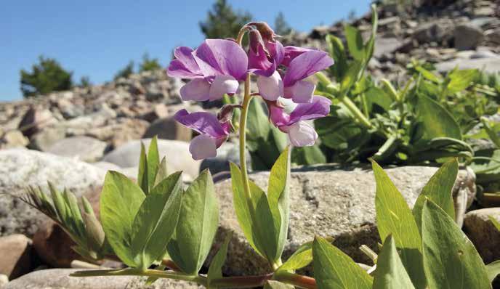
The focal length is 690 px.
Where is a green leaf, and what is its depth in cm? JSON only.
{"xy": [280, 200], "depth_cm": 30.5}
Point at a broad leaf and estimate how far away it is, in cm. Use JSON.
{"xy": [195, 225], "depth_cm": 31.6}
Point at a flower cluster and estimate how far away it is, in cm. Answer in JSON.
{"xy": [270, 83], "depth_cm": 26.6}
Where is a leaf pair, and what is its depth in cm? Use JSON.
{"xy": [264, 209], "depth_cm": 30.3}
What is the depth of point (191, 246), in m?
0.313
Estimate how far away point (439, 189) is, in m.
0.299
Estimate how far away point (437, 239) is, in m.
0.270
